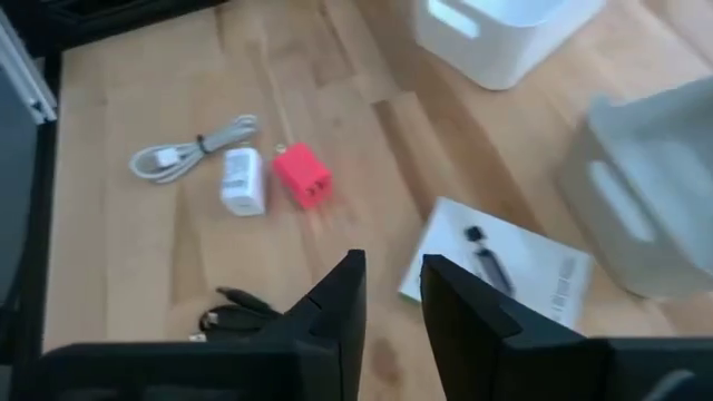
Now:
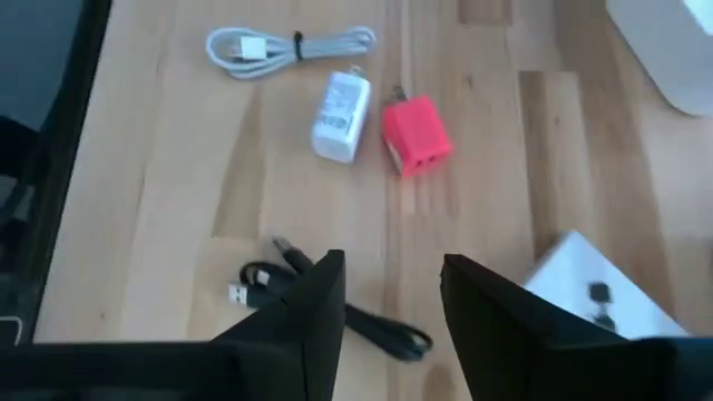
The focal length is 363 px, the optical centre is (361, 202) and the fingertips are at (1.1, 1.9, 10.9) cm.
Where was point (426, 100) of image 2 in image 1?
[301, 145]
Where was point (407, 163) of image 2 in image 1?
[299, 194]
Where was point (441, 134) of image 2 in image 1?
[318, 163]
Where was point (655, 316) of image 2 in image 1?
[524, 239]
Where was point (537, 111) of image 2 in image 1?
[393, 127]
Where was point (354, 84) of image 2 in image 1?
[243, 153]
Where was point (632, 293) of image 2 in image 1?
[500, 226]
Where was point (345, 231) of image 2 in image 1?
[274, 264]
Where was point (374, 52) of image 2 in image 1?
[261, 129]
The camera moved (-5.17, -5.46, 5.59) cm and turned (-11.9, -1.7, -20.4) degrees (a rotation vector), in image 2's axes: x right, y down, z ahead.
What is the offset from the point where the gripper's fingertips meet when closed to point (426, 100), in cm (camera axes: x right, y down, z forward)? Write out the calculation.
Match in image 1: (301, 145)
Lens distortion: small
With the camera's turn undone = (301, 145) rotated by (11.9, 1.7, 20.4) degrees = (347, 49)
Disparity in x = 347 - 426 = -79 px
Pixels from centre = 347 - 361 = -14 px
Depth = (focal length * move right - pixels from centre * move ahead) / disparity = (363 * (-5.17) - (-14) * 5.59) / (-79) = (-1876.71 - (-78.26)) / (-79) = -1798.45 / (-79) = 22.8 cm
Right of the camera = (x - centre x) * depth / focal length = (426 - 361) * 22.8 / 363 = 4.1 cm
Down from the camera = (y - centre y) * depth / focal length = (100 - 202) * 22.8 / 363 = -6.4 cm
Offset = (right, down, depth) - fingertips = (4.1, -6.4, 22.8) - (1.1, 1.9, 10.9) = (3.0, -8.3, 11.9) cm
Would the fingertips close on that exact spot? no
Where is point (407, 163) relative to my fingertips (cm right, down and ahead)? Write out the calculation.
Match in image 1: (299, 194)
Lens distortion: small
With the camera's turn undone = (299, 194) rotated by (11.9, 1.7, 20.4) degrees = (328, 99)
Disparity in x = 328 - 407 = -79 px
Pixels from centre = 328 - 361 = -33 px
Depth = (focal length * move right - pixels from centre * move ahead) / disparity = (363 * (-5.17) - (-33) * 5.59) / (-79) = (-1876.71 - (-184.47)) / (-79) = -1692.24 / (-79) = 21.4 cm
Right of the camera = (x - centre x) * depth / focal length = (407 - 361) * 21.4 / 363 = 2.7 cm
Down from the camera = (y - centre y) * depth / focal length = (163 - 202) * 21.4 / 363 = -2.3 cm
Offset = (right, down, depth) - fingertips = (2.7, -2.3, 21.4) - (1.1, 1.9, 10.9) = (1.6, -4.2, 10.5) cm
Would the fingertips close on that exact spot? no
